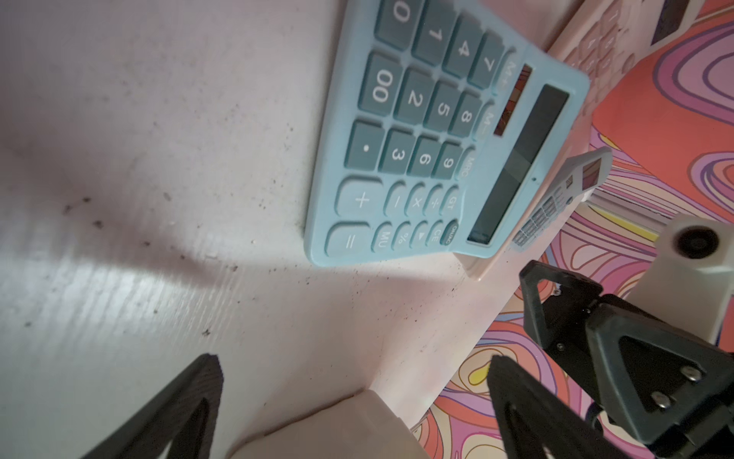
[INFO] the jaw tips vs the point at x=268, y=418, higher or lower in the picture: higher
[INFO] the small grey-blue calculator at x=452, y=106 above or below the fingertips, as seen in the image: above
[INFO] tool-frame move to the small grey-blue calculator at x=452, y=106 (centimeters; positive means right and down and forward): +3.8, -8.1, +6.4
